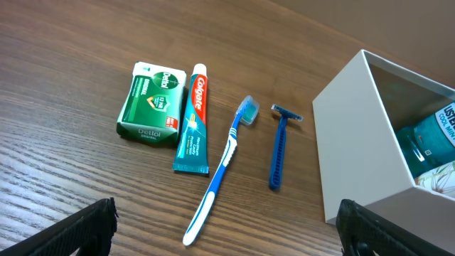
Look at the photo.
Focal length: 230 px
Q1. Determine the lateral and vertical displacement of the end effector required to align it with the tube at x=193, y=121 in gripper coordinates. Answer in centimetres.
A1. left: 3.7, down: 2.8

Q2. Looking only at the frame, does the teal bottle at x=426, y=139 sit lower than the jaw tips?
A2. No

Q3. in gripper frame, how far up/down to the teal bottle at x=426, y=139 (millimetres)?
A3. down: 74

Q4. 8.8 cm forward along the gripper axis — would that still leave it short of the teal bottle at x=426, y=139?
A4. Yes

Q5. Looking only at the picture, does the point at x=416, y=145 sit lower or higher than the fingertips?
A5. Higher

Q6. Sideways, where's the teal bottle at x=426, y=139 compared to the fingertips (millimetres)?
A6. right: 264

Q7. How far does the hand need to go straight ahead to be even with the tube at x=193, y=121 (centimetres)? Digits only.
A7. 14.9

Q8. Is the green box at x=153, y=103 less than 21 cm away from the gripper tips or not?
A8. Yes

